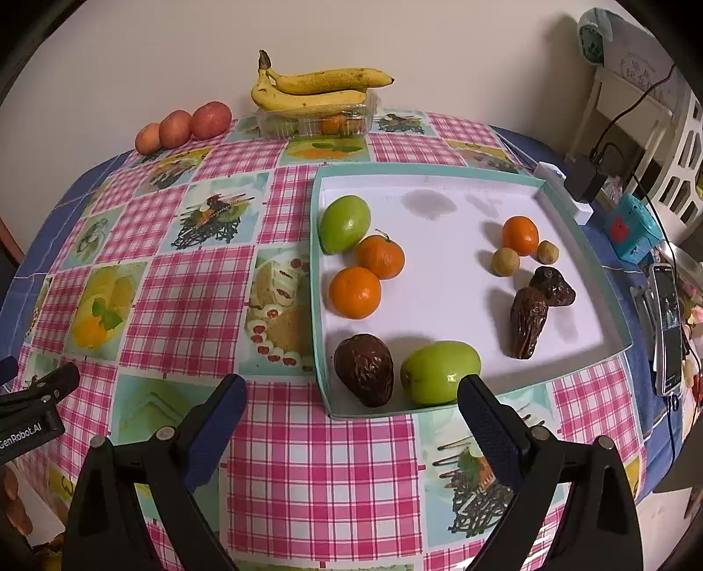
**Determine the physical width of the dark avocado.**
4.4 cm

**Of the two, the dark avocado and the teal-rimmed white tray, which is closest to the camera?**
the dark avocado

